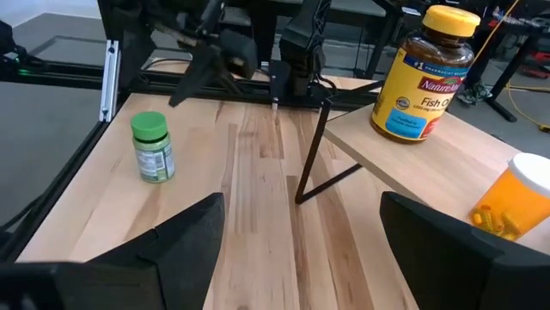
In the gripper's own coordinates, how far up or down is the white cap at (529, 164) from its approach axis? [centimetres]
2.8 down

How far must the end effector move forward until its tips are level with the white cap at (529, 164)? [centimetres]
10.7

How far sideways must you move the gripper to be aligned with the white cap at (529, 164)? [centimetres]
18.6 to the right

